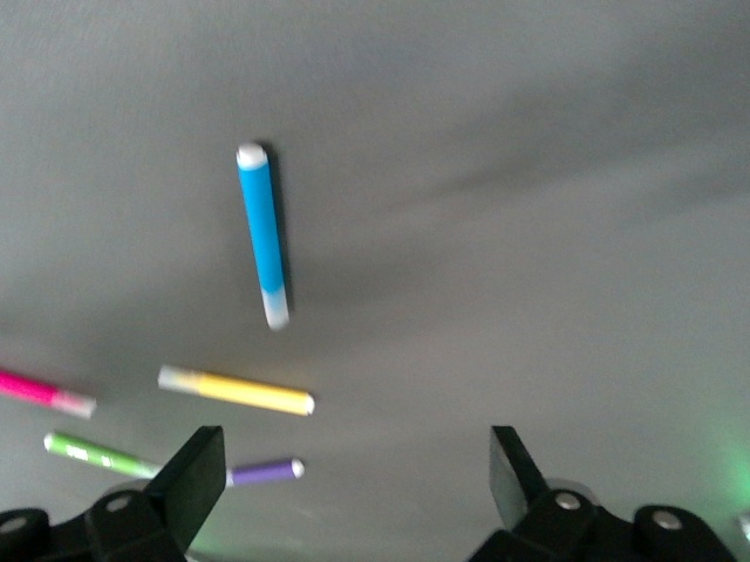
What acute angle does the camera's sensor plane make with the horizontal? 45 degrees
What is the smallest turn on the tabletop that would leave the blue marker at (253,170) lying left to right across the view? 88 degrees
